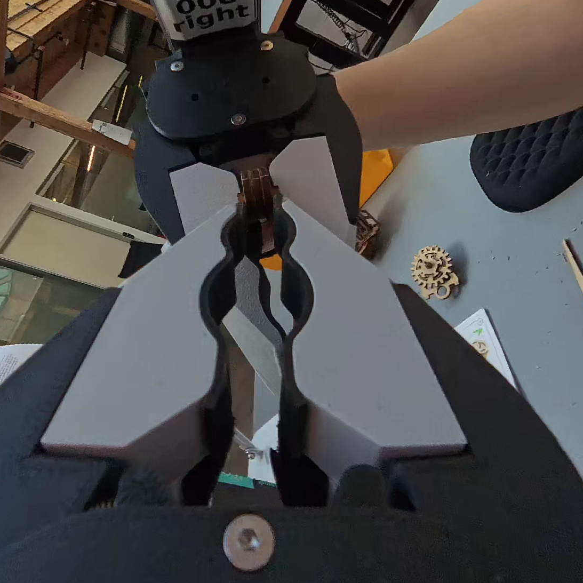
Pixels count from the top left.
Which has the larger depth value, pixel column 464, row 45 or pixel column 466, row 286?
Options: pixel column 466, row 286 | pixel column 464, row 45
Answer: pixel column 466, row 286
Work out whether pixel column 193, row 272 or the pale gear wheel located at column 433, row 271 is the more distant one.
Options: pixel column 193, row 272 | the pale gear wheel located at column 433, row 271
Answer: the pale gear wheel located at column 433, row 271
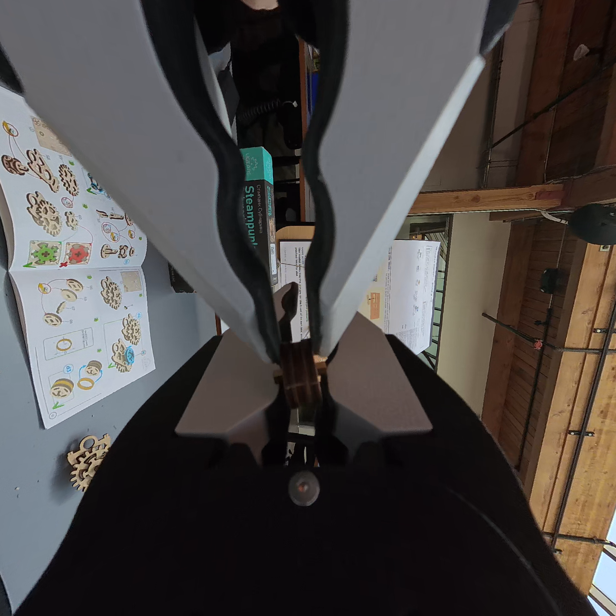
Which has the larger depth value, the open instruction booklet located at column 76, row 300 or the small layered wooden wheel located at column 299, row 380?
Options: the small layered wooden wheel | the open instruction booklet
Answer: the open instruction booklet
Work out whether the teal-and-black box located at column 258, row 213 or pixel column 554, row 263 is the more distant one.
Options: the teal-and-black box located at column 258, row 213 | pixel column 554, row 263
Answer: pixel column 554, row 263
